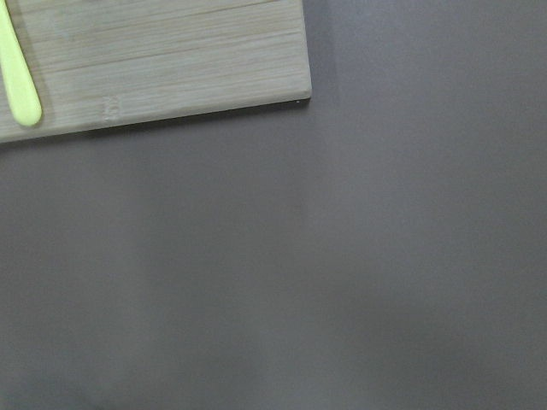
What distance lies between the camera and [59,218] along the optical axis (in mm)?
308

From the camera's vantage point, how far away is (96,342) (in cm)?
31.6

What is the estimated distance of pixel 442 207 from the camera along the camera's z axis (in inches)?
10.95

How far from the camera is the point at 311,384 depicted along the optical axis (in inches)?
11.89

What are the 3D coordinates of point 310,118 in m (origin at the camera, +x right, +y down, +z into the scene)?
(0.026, -0.061, 0.281)

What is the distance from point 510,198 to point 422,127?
3.08 inches

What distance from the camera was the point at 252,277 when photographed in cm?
29.8

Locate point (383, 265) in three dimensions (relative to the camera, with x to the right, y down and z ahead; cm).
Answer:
(7.9, 4.5, 28.7)

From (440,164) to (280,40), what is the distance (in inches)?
5.46

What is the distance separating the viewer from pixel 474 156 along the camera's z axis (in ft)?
0.894

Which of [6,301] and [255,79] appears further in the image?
[6,301]

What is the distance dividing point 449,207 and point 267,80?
15.5 centimetres

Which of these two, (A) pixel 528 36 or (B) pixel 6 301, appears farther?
(B) pixel 6 301

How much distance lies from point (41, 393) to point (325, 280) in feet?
0.832

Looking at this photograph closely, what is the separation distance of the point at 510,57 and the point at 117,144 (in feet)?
0.928

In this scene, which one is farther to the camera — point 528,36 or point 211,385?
point 211,385

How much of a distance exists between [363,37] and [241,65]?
86 mm

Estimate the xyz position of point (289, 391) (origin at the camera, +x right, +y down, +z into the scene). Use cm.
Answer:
(1.1, 14.5, 30.4)

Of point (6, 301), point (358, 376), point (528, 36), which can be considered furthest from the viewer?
point (6, 301)

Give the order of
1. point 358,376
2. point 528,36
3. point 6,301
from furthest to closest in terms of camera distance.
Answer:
point 6,301
point 358,376
point 528,36

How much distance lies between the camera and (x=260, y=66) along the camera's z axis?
0.268 m

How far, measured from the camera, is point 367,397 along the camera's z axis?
0.979 feet

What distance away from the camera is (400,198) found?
0.920 feet
